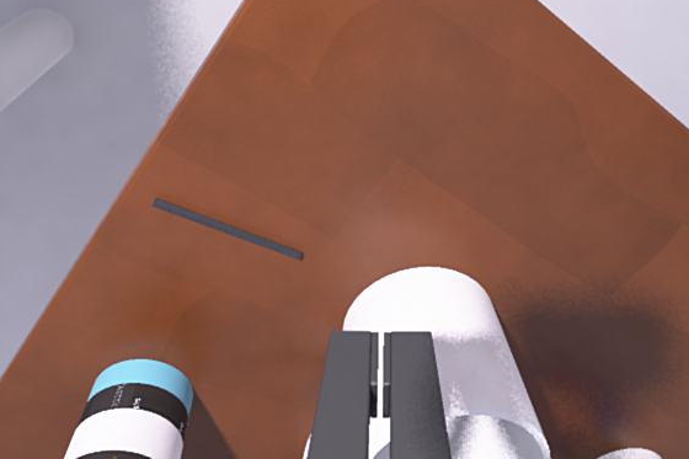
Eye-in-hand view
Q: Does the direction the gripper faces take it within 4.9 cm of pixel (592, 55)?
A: No.
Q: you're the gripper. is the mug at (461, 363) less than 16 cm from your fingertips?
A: Yes.
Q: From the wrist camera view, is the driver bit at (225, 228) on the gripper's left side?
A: Yes.
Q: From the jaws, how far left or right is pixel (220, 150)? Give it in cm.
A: My estimate is 7.0 cm to the left.
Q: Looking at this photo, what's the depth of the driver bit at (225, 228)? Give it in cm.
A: Looks like 26.6 cm.
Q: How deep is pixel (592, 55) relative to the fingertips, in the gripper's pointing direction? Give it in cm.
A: Roughly 14.3 cm ahead of the tips.
